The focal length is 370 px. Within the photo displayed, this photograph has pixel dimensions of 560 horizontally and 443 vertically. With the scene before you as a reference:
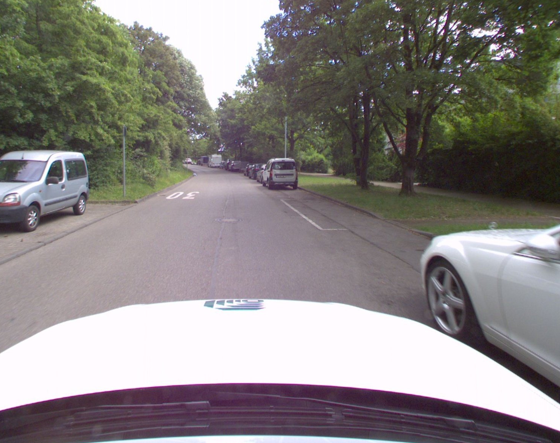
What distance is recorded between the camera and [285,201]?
14.9 m

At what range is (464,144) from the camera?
723 inches

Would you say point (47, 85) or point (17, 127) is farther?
point (17, 127)

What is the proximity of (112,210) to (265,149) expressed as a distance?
112 feet

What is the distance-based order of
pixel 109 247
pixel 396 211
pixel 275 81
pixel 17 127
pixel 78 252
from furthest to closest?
pixel 275 81 → pixel 17 127 → pixel 396 211 → pixel 109 247 → pixel 78 252

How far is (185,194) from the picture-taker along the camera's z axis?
17.5 metres

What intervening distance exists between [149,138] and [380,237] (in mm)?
15348

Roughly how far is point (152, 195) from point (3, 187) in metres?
9.03

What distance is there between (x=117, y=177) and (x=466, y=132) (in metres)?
15.7

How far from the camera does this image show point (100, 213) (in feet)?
34.7

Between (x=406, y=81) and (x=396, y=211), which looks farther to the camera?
(x=396, y=211)

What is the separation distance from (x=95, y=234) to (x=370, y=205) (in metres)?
8.20

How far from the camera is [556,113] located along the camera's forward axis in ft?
41.1

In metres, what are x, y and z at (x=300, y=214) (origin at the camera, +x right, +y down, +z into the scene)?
(0.53, -0.24, 11.03)

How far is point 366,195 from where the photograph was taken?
48.6ft

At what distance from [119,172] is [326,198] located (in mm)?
9631

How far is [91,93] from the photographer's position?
13.7 metres

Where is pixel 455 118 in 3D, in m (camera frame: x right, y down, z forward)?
(7.82, -4.70, 17.37)

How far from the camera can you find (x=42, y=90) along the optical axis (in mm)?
11668

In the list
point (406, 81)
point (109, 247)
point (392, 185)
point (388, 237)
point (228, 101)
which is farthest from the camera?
point (228, 101)

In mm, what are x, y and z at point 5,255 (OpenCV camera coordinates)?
(-4501, 572, 5594)

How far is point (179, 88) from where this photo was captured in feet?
145

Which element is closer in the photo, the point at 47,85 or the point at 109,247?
the point at 109,247
